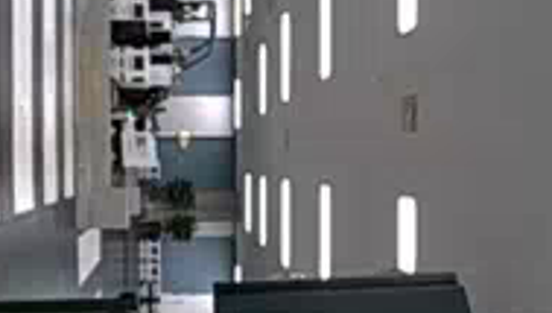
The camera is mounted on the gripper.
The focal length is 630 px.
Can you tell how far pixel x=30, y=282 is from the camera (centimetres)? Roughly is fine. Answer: 430 centimetres
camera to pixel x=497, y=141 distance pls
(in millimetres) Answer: 3349 millimetres
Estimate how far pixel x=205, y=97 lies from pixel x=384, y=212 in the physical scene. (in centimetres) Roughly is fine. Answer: 776 centimetres
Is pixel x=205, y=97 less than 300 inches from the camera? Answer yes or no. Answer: No
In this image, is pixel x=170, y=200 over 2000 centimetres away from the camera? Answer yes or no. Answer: No
